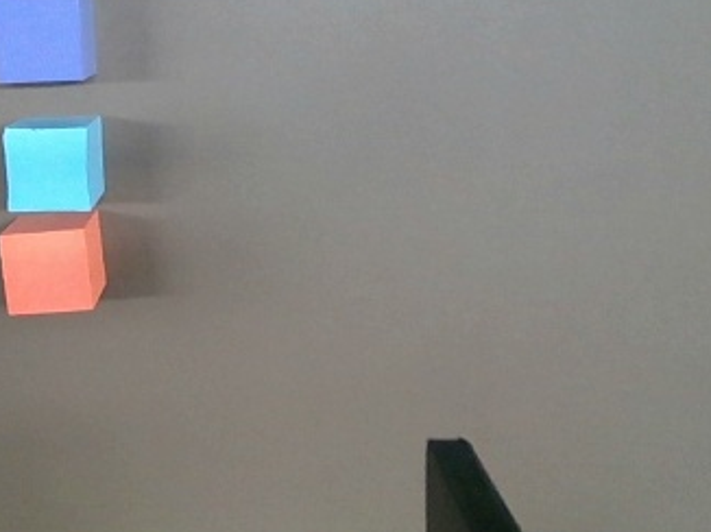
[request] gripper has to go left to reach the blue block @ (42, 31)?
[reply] yep
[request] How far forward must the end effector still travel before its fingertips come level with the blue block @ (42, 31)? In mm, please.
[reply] Approximately 421 millimeters.
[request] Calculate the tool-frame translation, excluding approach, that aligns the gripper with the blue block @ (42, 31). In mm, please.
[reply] Left 115 millimeters / up 92 millimeters.
